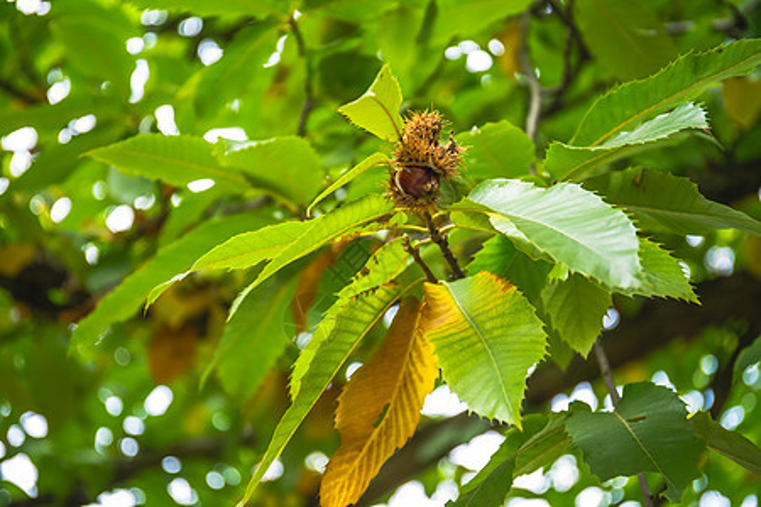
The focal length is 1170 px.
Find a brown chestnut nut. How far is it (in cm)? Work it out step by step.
Location: (416, 181)
Edges: (394, 176), (437, 186)
Size in the image = sqrt((437 - 394)^2 + (186 - 176)^2) = 44 px
Physical size ≈ 2.4 cm
Depth = focal length * physical size / size in the image = 1170 * 2.4 / 44 = 63.8 cm
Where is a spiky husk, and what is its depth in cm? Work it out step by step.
Location: (421, 163)
Edges: (410, 208), (435, 112)
Size in the image = sqrt((435 - 410)^2 + (208 - 112)^2) = 99 px
Physical size ≈ 5.6 cm
Depth = focal length * physical size / size in the image = 1170 * 5.6 / 99 = 66.2 cm
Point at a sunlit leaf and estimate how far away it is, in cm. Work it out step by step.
Location: (567, 227)
Edges: (477, 186), (638, 262)
Size in the image = sqrt((638 - 477)^2 + (262 - 186)^2) = 178 px
Physical size ≈ 8.5 cm
Depth = focal length * physical size / size in the image = 1170 * 8.5 / 178 = 55.9 cm
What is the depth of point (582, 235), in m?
0.552
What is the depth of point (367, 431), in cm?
66.3
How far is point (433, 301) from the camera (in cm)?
65.5
